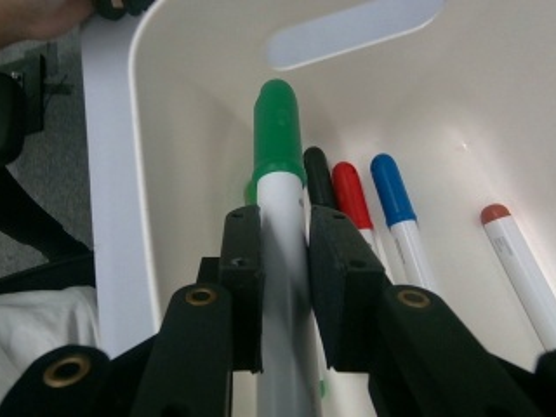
<question>camera-to-point at (x=424, y=113) minus camera-to-point at (x=190, y=77)? Give it in cm. Digits only.</question>
<answer>8.3</answer>
<question>the point at (x=301, y=228) vs the point at (x=108, y=167), which is further away</question>
<answer>point at (x=108, y=167)</answer>
<question>Depth to the green-capped white marker located at (x=278, y=174), please. Give it in cm. Digits only.</question>
<answer>11.9</answer>
<question>How far does the camera sit from the point at (x=249, y=322)? Give it in cm. Digits only.</question>
<answer>7.6</answer>
<question>What's the distance from my viewpoint to the point at (x=386, y=343)? Give it in cm. Digits only.</question>
<answer>7.0</answer>
<question>Now find how far the green-capped white marker located at (x=278, y=174) is from the point at (x=386, y=343). Give it in cm. Digits only.</question>
<answer>6.4</answer>
